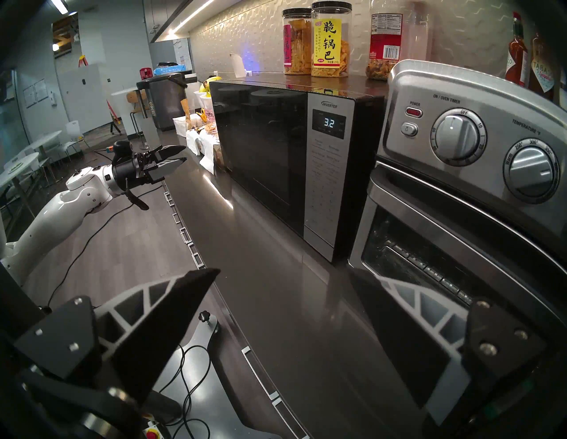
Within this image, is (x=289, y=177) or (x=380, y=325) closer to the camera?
(x=380, y=325)

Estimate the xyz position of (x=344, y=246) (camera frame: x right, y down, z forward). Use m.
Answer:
(0.119, 0.060, 0.396)

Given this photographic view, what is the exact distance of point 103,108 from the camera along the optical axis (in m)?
4.125

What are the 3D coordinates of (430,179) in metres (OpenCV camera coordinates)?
(0.152, -0.036, 0.204)

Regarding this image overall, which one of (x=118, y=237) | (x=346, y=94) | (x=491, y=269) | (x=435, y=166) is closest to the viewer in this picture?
(x=491, y=269)

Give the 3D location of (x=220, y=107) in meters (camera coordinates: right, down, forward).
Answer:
(-0.168, -0.297, 0.576)

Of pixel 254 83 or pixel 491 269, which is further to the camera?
pixel 254 83

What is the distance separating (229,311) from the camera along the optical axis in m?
0.356

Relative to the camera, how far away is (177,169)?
0.825m

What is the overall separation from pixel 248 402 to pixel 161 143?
1.336 meters

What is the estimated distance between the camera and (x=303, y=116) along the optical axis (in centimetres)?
32.3

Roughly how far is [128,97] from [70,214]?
451.0cm

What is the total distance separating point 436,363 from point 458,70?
221 millimetres

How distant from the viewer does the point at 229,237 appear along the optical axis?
503mm

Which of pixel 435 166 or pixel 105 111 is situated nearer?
pixel 435 166

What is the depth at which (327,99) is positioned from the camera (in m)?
0.272

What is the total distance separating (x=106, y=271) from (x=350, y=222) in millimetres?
1911

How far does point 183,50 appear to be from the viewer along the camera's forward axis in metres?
1.857

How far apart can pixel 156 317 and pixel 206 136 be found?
0.824 meters

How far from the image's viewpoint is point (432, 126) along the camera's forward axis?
0.181 m

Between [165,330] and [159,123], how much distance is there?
155.5 centimetres

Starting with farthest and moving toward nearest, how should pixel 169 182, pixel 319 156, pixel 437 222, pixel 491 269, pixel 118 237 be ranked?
1. pixel 118 237
2. pixel 169 182
3. pixel 319 156
4. pixel 437 222
5. pixel 491 269

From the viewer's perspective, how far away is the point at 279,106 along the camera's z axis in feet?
1.188
